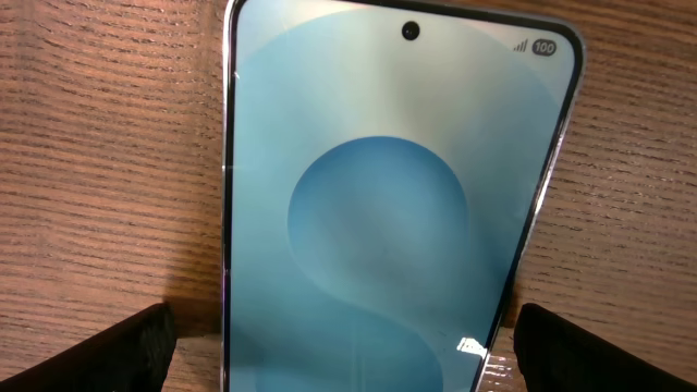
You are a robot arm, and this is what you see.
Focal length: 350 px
How much left-right adjustment before the fingers are lined up with the phone near x=400, y=98 (centimeters)? right: 1.2 centimetres
Which one, up or down in the camera frame, makes the tool point straight at the phone near x=400, y=98? up
